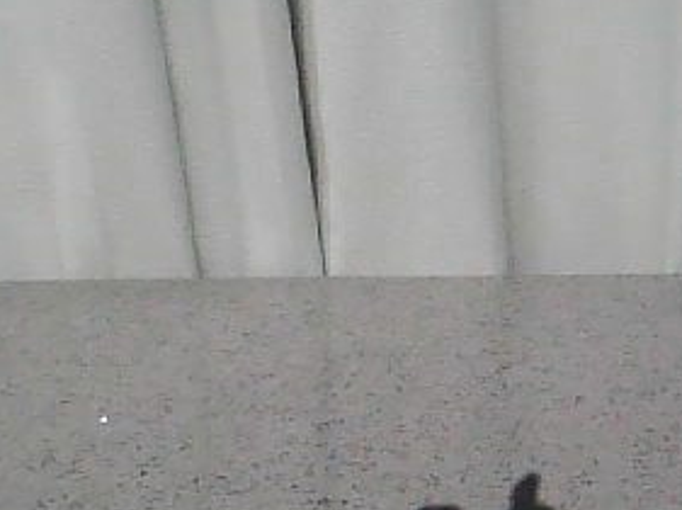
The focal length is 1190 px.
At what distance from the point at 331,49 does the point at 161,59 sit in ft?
0.302

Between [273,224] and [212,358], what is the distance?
11.2 cm

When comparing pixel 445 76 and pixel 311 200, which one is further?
pixel 311 200

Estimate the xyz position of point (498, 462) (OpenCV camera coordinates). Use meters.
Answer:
(0.062, 0.082, 0.470)

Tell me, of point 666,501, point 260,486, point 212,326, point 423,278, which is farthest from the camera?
point 423,278

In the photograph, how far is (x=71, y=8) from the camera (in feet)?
2.101

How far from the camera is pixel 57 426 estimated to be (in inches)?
20.82

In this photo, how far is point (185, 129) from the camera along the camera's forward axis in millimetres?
668

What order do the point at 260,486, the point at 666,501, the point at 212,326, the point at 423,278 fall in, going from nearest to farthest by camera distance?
1. the point at 666,501
2. the point at 260,486
3. the point at 212,326
4. the point at 423,278

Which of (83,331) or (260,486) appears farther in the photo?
(83,331)

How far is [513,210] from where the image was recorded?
673mm

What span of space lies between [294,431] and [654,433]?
5.91 inches

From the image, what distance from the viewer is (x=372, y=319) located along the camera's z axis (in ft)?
2.017

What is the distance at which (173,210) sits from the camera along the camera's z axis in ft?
2.220

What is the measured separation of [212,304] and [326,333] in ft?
0.255

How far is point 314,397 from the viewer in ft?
1.761

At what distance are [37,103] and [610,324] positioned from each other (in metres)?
0.325

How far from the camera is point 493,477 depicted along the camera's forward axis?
18.11 inches

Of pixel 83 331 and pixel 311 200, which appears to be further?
pixel 311 200

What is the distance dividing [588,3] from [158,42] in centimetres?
22.8

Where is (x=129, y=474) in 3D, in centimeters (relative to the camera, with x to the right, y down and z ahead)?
(-8.2, 8.6, 48.4)

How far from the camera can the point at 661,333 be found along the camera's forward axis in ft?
1.892

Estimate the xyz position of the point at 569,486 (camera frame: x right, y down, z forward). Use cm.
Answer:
(8.6, 8.8, 44.8)
